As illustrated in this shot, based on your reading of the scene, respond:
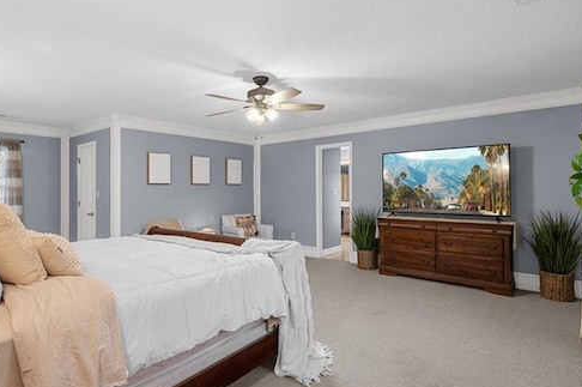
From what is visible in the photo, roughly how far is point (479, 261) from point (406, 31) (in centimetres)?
315

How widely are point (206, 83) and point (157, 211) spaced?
9.25 feet

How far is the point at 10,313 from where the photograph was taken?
4.49 ft

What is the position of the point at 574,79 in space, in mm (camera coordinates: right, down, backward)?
(2978, -1208, -3983)

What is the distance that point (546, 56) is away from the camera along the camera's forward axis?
129 inches

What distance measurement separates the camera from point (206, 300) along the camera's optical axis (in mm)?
1983

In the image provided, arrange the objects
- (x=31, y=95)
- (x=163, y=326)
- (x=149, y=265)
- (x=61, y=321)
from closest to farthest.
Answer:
(x=61, y=321) → (x=163, y=326) → (x=149, y=265) → (x=31, y=95)

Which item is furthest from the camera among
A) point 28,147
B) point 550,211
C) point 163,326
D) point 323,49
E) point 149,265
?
point 28,147

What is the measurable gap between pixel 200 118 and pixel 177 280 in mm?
3928

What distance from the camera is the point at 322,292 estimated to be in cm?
442

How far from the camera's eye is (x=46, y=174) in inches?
230

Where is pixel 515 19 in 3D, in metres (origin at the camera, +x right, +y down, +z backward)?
(1.52, -1.19, -2.54)

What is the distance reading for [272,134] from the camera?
708 centimetres

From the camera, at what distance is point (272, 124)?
5971 millimetres

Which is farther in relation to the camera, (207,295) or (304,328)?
(304,328)

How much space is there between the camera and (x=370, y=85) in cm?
392

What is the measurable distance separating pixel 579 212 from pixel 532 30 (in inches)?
109

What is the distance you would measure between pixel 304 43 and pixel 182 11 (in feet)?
3.19

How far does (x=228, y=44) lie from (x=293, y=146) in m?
4.18

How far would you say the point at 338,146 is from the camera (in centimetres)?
638

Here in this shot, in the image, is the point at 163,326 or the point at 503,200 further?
the point at 503,200

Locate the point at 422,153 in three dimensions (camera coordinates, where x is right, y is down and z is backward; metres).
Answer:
(1.87, -0.57, -5.26)

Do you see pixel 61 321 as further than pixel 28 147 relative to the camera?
No
